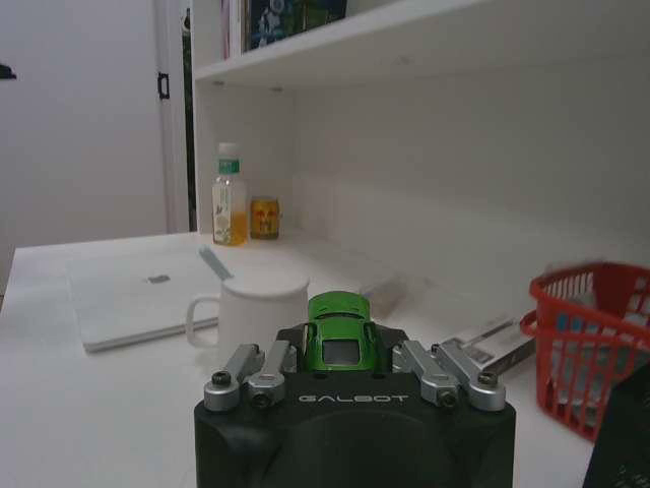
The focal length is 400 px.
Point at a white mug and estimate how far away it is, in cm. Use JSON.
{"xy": [262, 300], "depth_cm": 35.2}
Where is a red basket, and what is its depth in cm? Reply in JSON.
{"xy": [592, 343], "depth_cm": 29.2}
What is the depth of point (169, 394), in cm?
35.6
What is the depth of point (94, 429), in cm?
31.1
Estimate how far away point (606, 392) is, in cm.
29.8
